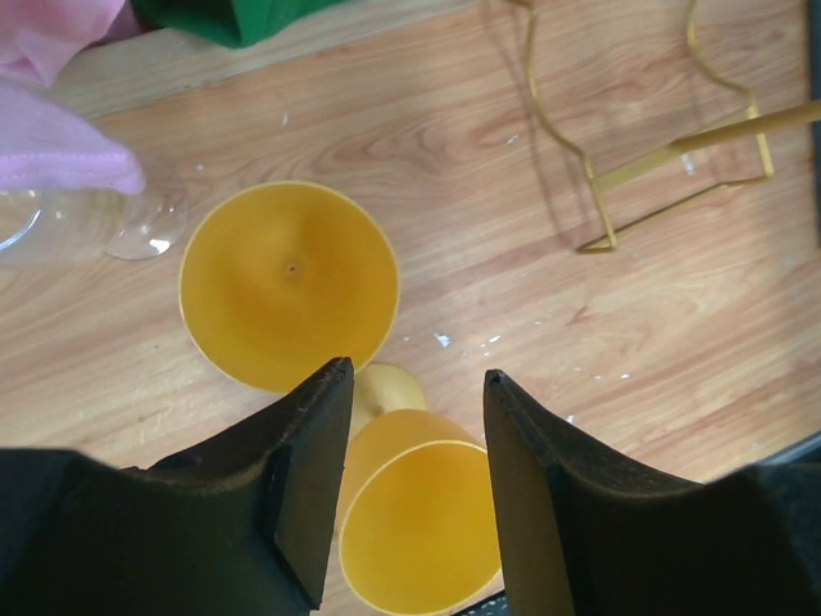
The gap between the jaw tips and the yellow bowl at x=414, y=510 is about 14 cm.
